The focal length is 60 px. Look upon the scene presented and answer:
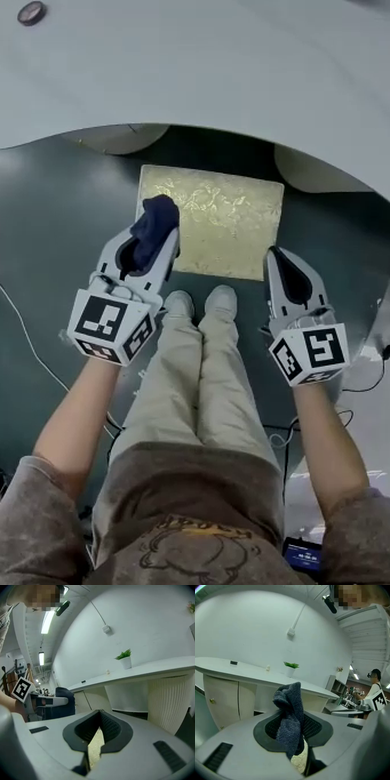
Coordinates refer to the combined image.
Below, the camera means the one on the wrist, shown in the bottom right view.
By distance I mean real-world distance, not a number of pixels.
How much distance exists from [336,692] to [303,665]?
1.061 m

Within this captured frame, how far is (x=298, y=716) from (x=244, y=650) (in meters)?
0.819

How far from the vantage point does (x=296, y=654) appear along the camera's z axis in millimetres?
723

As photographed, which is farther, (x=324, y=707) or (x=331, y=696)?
(x=324, y=707)

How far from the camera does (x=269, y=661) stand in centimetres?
63.8

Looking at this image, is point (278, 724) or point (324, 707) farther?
point (324, 707)

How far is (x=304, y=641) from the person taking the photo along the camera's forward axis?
70.7 cm

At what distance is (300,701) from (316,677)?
951 mm

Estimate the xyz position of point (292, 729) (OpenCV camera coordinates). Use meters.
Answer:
(0.000, 0.068, 0.070)

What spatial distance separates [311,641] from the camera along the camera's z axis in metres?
0.741

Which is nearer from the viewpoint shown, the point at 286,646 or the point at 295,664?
the point at 295,664

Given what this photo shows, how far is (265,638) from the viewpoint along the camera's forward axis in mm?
541

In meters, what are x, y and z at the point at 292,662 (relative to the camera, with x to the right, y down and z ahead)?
(-0.002, -0.261, 0.737)

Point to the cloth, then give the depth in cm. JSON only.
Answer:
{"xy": [289, 714], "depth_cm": 8.3}

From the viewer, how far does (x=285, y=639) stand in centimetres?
62.3

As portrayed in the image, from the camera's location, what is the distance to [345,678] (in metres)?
1.323

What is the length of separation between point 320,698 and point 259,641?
0.874 metres

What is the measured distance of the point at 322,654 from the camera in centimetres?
86.3
